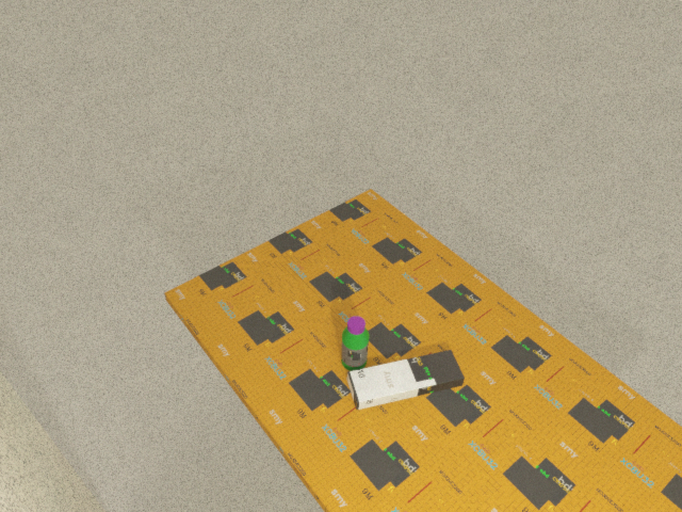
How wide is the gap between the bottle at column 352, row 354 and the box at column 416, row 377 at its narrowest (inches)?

0.5 in

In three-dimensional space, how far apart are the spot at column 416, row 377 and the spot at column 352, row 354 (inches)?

4.6 in

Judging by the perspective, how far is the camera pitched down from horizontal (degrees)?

45 degrees

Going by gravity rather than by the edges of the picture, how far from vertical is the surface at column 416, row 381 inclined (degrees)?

90 degrees

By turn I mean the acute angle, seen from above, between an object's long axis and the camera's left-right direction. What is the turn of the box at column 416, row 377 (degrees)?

15 degrees

